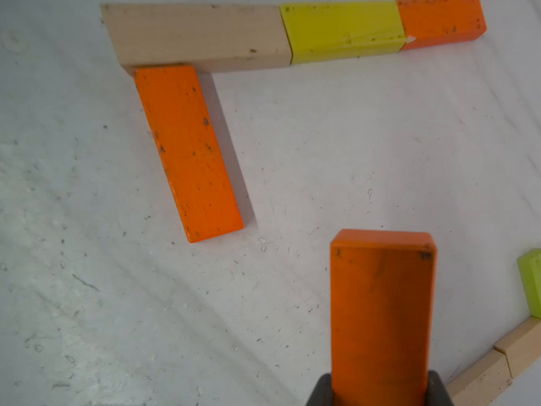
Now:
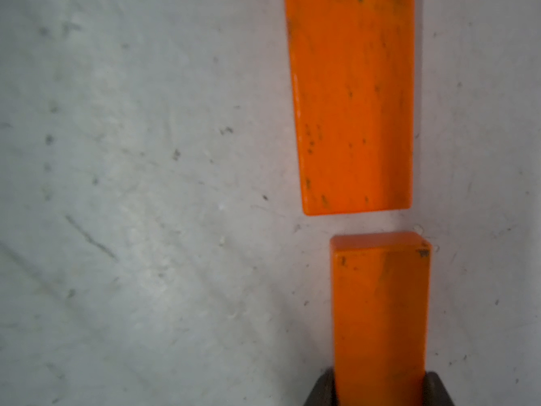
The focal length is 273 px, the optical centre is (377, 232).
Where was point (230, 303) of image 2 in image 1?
[163, 301]
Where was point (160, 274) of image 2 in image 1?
[123, 293]
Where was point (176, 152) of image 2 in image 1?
[124, 232]
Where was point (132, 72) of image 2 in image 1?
[100, 204]
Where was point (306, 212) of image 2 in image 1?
[191, 241]
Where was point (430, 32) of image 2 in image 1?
[240, 152]
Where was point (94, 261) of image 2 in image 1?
[88, 293]
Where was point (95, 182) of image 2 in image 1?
[86, 255]
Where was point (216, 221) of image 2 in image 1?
[149, 260]
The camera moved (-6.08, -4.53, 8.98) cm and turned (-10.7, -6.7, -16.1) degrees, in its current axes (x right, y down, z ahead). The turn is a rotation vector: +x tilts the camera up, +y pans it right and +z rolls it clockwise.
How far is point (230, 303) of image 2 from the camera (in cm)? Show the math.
Same point in image 1: (163, 301)
Lens distortion: small
Without the rotation = (163, 301) rotated by (10.7, 6.7, 16.1) degrees = (209, 194)
Parallax in y = 194 - 303 = -109 px
Pixels from centre = 194 - 232 = -38 px
Depth = (focal length × move down - pixels from centre × move ahead) / parallax = (273 × (-4.53) - (-38) × 8.98) / (-109) = (-1236.69 - (-341.24)) / (-109) = -895.45 / (-109) = 8.2 cm
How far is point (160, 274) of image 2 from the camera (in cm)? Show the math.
Same point in image 1: (123, 293)
Lens distortion: small
Without the rotation = (123, 293) rotated by (10.7, 6.7, 16.1) degrees = (177, 177)
Parallax in y = 177 - 274 = -97 px
Pixels from centre = 177 - 232 = -55 px
Depth = (focal length × move down - pixels from centre × move ahead) / parallax = (273 × (-4.53) - (-55) × 8.98) / (-97) = (-1236.69 - (-493.9)) / (-97) = -742.79 / (-97) = 7.7 cm
